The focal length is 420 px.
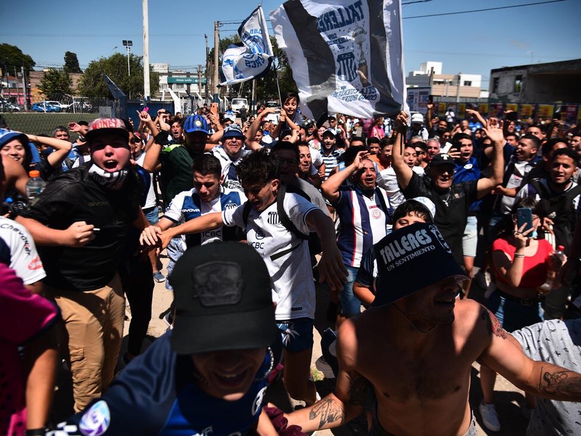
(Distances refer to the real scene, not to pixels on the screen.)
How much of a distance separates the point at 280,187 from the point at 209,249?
2.06 metres

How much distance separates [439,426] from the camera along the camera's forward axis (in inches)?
82.4

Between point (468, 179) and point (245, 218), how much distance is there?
12.2 ft

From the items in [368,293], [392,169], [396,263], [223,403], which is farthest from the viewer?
[392,169]

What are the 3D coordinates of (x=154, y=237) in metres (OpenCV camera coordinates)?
(-0.91, 0.13, 2.77)

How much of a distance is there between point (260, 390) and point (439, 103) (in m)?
26.4

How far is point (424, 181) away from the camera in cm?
469

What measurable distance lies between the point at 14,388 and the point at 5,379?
0.20 ft

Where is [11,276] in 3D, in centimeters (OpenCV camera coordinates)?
(-93, 19, 137)

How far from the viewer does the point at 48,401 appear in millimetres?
1540

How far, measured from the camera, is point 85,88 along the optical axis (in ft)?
206

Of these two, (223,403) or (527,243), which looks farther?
(527,243)

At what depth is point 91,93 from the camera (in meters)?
61.0

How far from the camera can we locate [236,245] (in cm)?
114

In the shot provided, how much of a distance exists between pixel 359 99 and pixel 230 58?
16.0ft

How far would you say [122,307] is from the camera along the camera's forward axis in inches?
125

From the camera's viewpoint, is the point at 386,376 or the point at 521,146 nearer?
the point at 386,376

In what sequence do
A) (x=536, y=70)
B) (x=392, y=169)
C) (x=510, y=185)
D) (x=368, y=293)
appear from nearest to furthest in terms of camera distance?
(x=368, y=293)
(x=392, y=169)
(x=510, y=185)
(x=536, y=70)

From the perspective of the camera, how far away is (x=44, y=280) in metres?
2.71

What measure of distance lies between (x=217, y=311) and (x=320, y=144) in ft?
26.6

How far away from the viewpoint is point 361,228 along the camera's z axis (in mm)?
4234

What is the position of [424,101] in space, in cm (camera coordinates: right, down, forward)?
(659, -573, 2058)

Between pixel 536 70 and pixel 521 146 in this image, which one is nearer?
pixel 521 146
